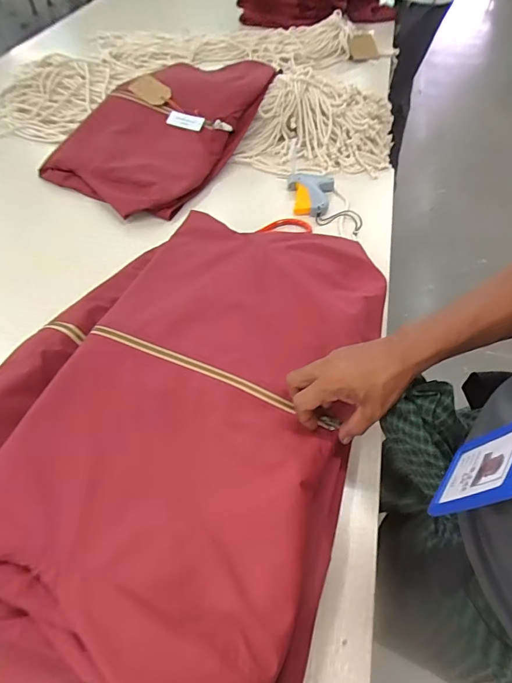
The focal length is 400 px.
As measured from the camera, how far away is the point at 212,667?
309 millimetres

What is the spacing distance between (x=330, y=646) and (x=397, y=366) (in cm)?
27.8

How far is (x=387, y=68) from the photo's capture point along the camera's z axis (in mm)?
1290

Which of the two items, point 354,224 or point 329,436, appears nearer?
point 329,436

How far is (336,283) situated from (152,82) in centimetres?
73.2

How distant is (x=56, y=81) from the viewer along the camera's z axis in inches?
39.42

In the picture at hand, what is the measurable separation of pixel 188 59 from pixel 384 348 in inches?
52.98

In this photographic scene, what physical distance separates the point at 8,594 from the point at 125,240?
1.902 ft

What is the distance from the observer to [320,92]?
90.8cm

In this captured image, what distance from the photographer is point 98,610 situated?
328 millimetres

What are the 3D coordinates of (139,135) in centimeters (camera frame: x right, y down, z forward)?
(-25.2, -44.6, 86.0)

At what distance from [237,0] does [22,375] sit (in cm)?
185.8

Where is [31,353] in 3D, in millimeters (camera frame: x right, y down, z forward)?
(-285, 15, 502)

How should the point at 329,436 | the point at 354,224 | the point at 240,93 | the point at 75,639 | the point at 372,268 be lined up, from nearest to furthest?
the point at 75,639, the point at 329,436, the point at 372,268, the point at 354,224, the point at 240,93

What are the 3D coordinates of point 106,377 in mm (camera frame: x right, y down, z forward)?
(-175, 42, 463)

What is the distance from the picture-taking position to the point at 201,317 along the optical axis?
51.9cm

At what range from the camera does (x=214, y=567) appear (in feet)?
1.155

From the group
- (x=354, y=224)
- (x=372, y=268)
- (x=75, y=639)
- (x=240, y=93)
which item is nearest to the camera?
(x=75, y=639)

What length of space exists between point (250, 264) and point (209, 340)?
0.472 ft

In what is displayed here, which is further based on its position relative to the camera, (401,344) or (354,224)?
(354,224)

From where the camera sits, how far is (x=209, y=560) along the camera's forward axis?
0.355 metres

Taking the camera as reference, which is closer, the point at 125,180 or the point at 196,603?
the point at 196,603

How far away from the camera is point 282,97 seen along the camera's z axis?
0.910 meters
